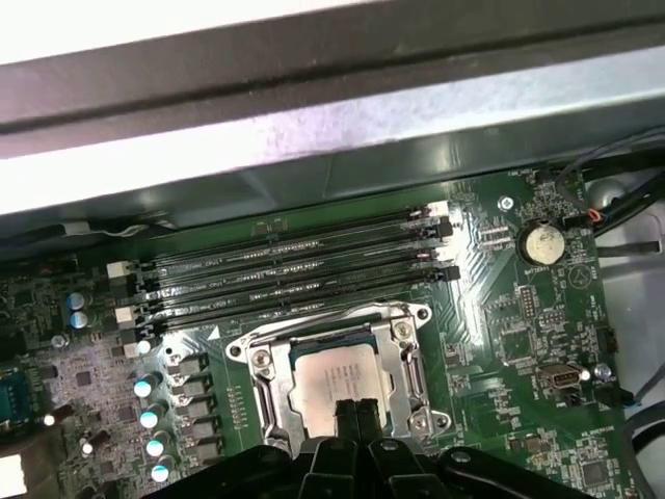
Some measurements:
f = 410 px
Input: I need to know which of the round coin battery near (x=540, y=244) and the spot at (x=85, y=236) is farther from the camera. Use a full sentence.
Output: Between the spot at (x=85, y=236) and the round coin battery near (x=540, y=244), the one that lies farther from the camera is the round coin battery near (x=540, y=244).
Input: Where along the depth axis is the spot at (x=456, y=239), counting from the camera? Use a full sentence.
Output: The distance between the lens and the spot at (x=456, y=239) is 21.0 cm.
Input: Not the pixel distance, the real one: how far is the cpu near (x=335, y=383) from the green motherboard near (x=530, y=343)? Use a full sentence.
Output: The segment joining the cpu near (x=335, y=383) and the green motherboard near (x=530, y=343) has a length of 10.4 cm.
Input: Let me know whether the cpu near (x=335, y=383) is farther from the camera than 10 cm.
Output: yes
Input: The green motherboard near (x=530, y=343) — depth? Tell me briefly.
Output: The green motherboard near (x=530, y=343) sits 21.2 cm from the camera.
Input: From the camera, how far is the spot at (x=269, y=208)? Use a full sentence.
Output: From the lens, the spot at (x=269, y=208) is about 19.2 cm away.
